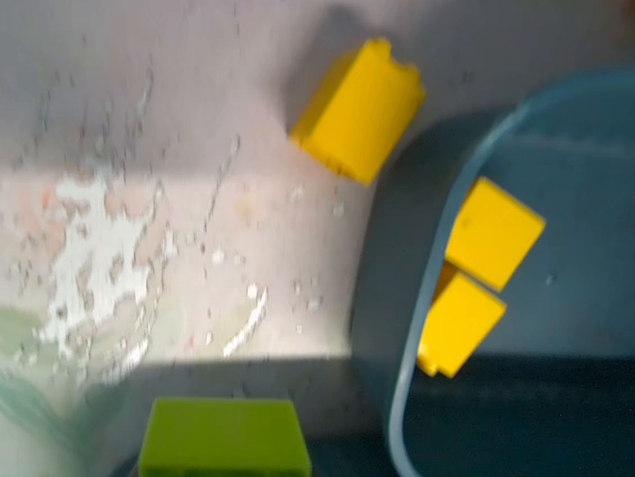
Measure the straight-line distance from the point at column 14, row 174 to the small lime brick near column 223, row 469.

about 0.153 metres

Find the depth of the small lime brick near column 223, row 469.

about 0.065 metres

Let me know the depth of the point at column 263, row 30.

about 0.165 metres

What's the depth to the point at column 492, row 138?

about 0.140 metres

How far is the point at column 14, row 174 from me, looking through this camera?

about 0.140 metres

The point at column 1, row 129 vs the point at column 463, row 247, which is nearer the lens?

the point at column 1, row 129

